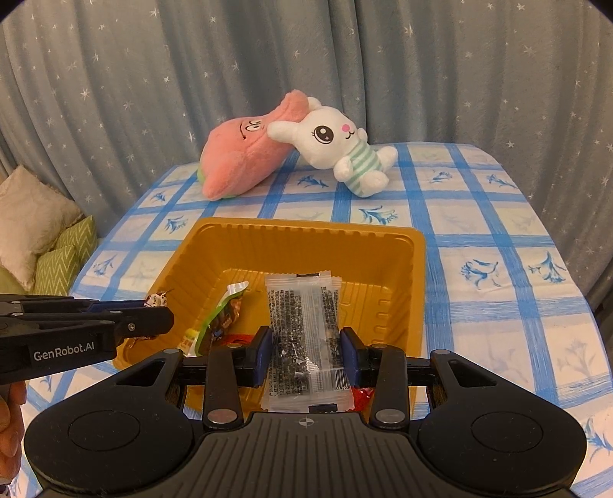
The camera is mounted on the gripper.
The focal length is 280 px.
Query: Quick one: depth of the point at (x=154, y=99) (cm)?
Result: approx. 59.5 centimeters
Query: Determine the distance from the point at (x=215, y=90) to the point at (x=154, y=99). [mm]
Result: approx. 183 millimeters
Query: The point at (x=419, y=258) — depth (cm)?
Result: approx. 24.6 centimeters
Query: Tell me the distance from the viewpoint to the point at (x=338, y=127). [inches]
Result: approx. 14.9 inches
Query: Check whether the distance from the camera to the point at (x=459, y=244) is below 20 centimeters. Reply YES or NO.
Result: NO
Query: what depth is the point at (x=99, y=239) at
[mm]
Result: approx. 861 millimeters
